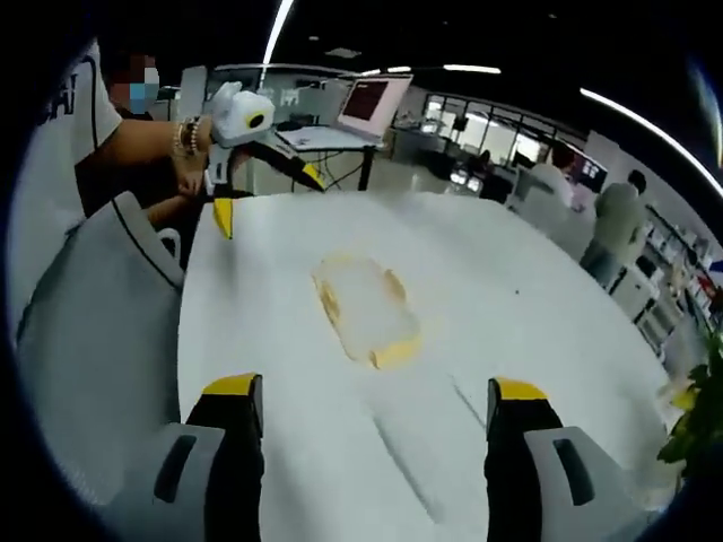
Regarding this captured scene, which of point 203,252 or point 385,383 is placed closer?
point 385,383

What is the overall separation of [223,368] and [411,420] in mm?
212

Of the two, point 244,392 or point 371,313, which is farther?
point 371,313

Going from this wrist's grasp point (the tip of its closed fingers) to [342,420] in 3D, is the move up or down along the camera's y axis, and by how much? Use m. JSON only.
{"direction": "down", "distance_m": 0.089}

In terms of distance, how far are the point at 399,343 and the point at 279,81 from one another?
591.4 cm

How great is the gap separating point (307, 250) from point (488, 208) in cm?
82.3

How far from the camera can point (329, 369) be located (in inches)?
9.79

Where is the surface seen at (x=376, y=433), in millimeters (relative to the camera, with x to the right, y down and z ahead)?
(6, 156, 201)

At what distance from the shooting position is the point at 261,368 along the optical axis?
0.750 ft

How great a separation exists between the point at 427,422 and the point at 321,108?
236.15 inches

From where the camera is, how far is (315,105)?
438.7 centimetres

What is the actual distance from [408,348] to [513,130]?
18.719ft

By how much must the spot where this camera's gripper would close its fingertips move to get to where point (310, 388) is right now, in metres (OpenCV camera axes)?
(-0.074, 0.064, 0.098)

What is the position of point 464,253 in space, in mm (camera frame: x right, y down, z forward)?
(217, -51, 520)

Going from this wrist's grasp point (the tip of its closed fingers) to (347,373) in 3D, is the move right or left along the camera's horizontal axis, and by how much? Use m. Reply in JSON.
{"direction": "left", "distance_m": 0.037}

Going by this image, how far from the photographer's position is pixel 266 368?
230 mm

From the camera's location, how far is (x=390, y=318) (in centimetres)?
31.9

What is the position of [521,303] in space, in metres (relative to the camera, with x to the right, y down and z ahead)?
(0.308, 0.057, 0.417)

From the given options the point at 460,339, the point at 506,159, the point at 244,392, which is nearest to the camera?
the point at 244,392

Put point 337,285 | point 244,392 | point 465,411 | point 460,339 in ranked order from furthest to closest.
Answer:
point 337,285, point 460,339, point 465,411, point 244,392

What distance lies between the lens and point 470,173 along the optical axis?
437.6 centimetres

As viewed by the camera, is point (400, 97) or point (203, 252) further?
point (400, 97)

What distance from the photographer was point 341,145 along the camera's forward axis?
581mm

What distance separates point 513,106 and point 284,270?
597.2cm

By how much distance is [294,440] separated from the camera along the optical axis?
17.8 cm

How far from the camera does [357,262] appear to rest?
0.408 metres

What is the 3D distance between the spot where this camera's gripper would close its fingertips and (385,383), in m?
0.137
